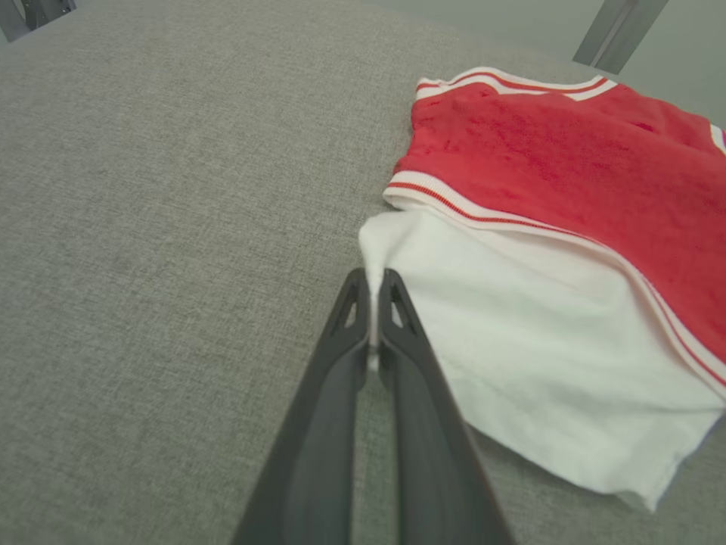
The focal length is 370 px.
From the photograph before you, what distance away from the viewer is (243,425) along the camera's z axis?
0.12 meters

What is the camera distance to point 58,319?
126 mm

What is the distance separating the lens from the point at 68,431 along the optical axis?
111mm

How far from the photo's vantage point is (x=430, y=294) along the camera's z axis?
0.13 metres

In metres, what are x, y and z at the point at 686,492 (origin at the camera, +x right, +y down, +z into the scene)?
(0.111, 0.076, 0.122)

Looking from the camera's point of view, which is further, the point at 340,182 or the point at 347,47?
the point at 347,47

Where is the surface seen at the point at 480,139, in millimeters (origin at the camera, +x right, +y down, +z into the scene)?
(59, -67, 182)

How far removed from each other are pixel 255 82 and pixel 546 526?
0.25m

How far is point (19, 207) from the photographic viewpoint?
0.482 feet

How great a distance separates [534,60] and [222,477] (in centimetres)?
33.6

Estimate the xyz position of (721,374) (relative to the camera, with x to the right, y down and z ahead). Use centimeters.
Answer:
(12.8, 3.7, 12.8)

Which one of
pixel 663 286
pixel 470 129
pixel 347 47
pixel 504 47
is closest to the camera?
pixel 663 286

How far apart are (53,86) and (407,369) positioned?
0.827ft

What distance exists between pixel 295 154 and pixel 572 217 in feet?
0.43

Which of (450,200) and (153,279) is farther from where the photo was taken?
(450,200)

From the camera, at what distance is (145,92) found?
0.647 ft

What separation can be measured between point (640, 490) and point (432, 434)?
0.333 feet

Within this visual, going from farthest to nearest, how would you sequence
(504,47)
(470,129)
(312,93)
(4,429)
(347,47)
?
(504,47) > (347,47) > (312,93) > (470,129) > (4,429)

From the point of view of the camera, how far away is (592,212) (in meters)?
0.16

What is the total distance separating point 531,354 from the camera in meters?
0.13

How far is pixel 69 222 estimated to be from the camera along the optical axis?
14.6cm

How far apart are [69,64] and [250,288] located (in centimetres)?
20.1

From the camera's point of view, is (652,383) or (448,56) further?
(448,56)
